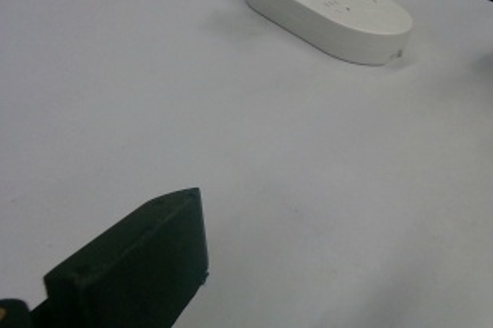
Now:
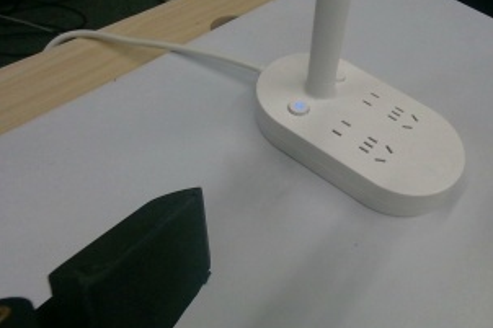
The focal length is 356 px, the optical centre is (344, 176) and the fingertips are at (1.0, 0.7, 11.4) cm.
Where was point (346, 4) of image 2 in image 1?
out of view
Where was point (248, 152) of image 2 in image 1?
[233, 10]
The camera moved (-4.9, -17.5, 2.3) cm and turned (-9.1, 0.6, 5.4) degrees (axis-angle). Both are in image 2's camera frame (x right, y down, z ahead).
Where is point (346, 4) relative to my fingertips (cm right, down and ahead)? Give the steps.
Match in image 1: out of view, so can't triangulate
Depth by eye ≈ 22.3 cm
Right of the camera = (x - centre x) * depth / focal length = (346 - 344) * 22.3 / 356 = 0.1 cm
Down from the camera = (y - centre y) * depth / focal length = (4 - 176) * 22.3 / 356 = -10.8 cm
From the fingertips = (right, down, depth) - fingertips = (0.1, -10.8, 22.3) - (1.0, 0.7, 11.4) = (-0.9, -11.5, 10.9) cm
Between the fingers? no
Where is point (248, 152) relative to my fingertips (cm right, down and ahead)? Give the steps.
Match in image 1: (233, 10)
Lens distortion: small
With the camera's turn undone = (233, 10) rotated by (9.1, -0.6, -5.4) degrees = (199, -53)
Disparity in y = -53 - 152 = -205 px
Pixels from centre = -53 - 176 = -229 px
Depth = (focal length * move down - pixels from centre * move ahead) / disparity = (356 * (-17.5) - (-229) * 2.3) / (-205) = (-6230 - (-526.7)) / (-205) = -5703.3 / (-205) = 27.8 cm
Right of the camera = (x - centre x) * depth / focal length = (248 - 344) * 27.8 / 356 = -7.5 cm
Down from the camera = (y - centre y) * depth / focal length = (152 - 176) * 27.8 / 356 = -1.9 cm
From the fingertips = (right, down, depth) - fingertips = (-7.5, -1.9, 27.8) - (1.0, 0.7, 11.4) = (-8.5, -2.6, 16.4) cm
Between the fingers? no
